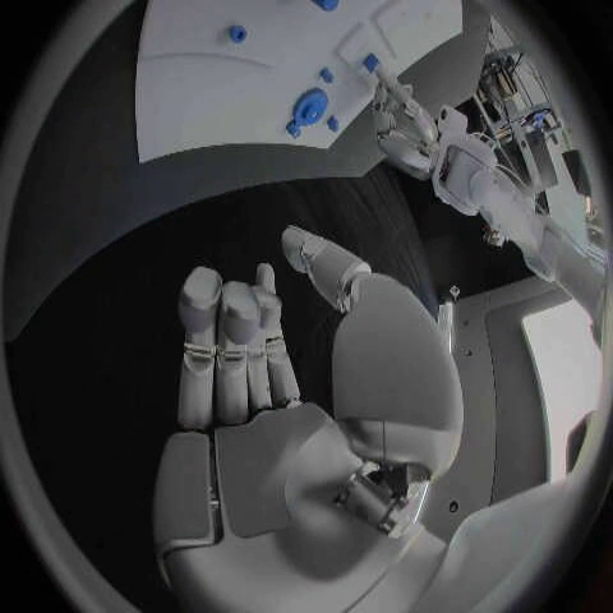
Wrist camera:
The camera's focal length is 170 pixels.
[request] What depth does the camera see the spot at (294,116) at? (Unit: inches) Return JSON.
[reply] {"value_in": 8.0}
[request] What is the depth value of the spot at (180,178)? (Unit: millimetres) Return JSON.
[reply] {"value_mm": 187}
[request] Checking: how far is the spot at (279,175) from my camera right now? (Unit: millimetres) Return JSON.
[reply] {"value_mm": 358}
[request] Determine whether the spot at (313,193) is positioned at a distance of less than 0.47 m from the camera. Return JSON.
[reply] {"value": false}
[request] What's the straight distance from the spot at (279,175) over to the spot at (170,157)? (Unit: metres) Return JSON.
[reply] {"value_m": 0.257}
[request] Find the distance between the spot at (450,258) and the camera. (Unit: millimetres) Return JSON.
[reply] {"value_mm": 2522}
